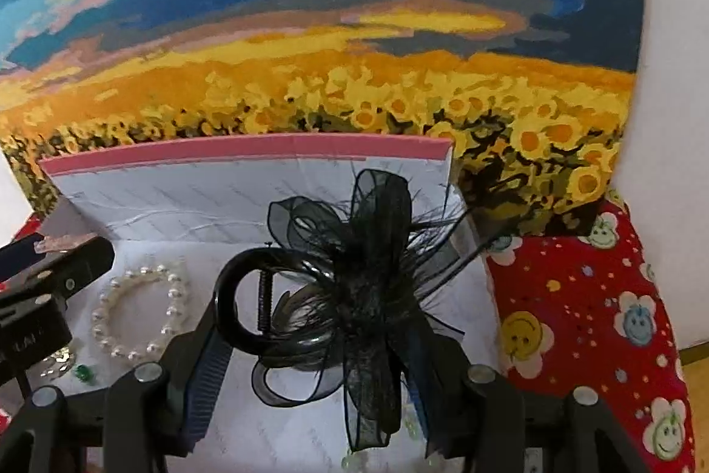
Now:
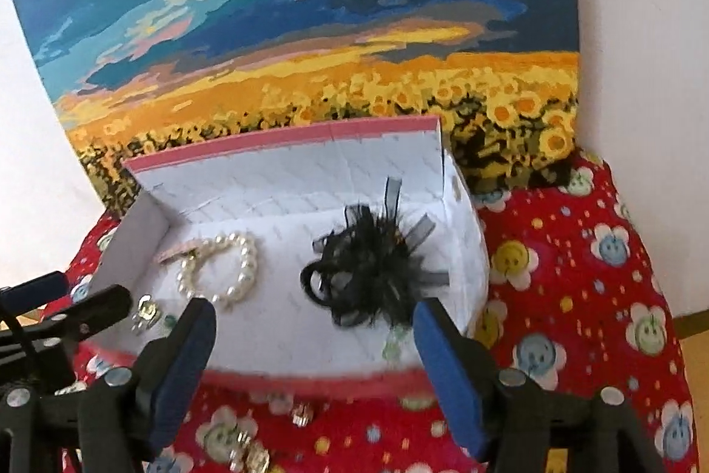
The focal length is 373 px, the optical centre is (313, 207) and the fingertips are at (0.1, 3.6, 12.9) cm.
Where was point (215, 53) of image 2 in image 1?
[148, 26]
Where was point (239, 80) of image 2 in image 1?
[178, 65]
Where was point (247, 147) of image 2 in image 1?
[184, 157]
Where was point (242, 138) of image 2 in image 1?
[179, 144]
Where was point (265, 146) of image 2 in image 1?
[207, 158]
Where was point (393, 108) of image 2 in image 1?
[385, 119]
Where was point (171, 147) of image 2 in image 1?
[95, 146]
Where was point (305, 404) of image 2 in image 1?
out of view
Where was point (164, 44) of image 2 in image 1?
[89, 12]
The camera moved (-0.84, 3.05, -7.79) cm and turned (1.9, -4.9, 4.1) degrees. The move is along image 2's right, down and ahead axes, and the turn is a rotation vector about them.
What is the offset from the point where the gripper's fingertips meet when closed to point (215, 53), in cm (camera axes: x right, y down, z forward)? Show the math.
Same point in image 1: (148, 26)
Lens distortion: too large to triangulate
Estimated depth ≈ 26.9 cm
Right of the camera ≈ -7.8 cm
Down from the camera ≈ -12.1 cm
From the fingertips = (right, down, depth) - fingertips = (-7.8, -12.1, 26.9) - (0.1, 3.6, 12.9) = (-7.9, -15.7, 14.0) cm
Between the fingers? no
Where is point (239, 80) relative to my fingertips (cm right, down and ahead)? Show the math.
Same point in image 1: (178, 65)
Lens distortion: too large to triangulate
Estimated depth ≈ 28.0 cm
Right of the camera ≈ -5.8 cm
Down from the camera ≈ -10.1 cm
From the fingertips = (right, down, depth) - fingertips = (-5.8, -10.1, 28.0) - (0.1, 3.6, 12.9) = (-5.9, -13.7, 15.1) cm
Between the fingers? no
